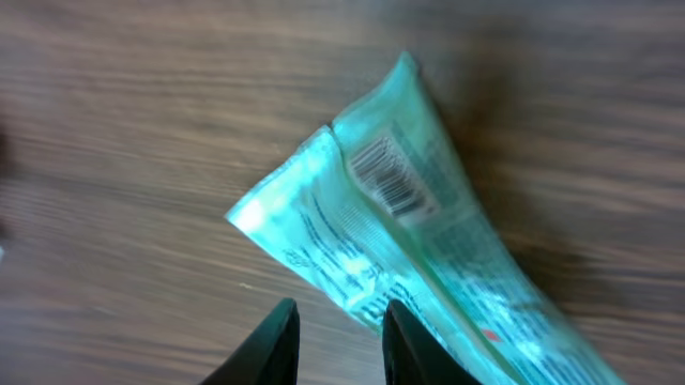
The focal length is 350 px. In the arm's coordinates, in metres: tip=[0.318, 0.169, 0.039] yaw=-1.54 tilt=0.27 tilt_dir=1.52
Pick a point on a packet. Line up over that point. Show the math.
Packet: at (365, 215)
Where the gripper would land: (368, 239)
Error right in the picture ≈ -0.002 m
Error up in the picture ≈ 0.010 m
Picture right, in the arm's axes = (cos(yaw), sin(yaw)) = (cos(-1.54), sin(-1.54)) = (0.031, -1.000)
Picture up, in the arm's axes = (-sin(yaw), cos(yaw)) = (1.000, 0.031)
Move = error right × picture right + error up × picture up = -0.002 × (0.031, -1.000) + 0.010 × (1.000, 0.031) = (0.010, 0.002) m
New position = tip + move = (0.318, 0.169) + (0.010, 0.002) = (0.328, 0.171) m
Distance to move = √(0.010² + 0.002²) = 0.010 m
Already lined up (within 0.02 m)? 0.010 < 0.02, so yes
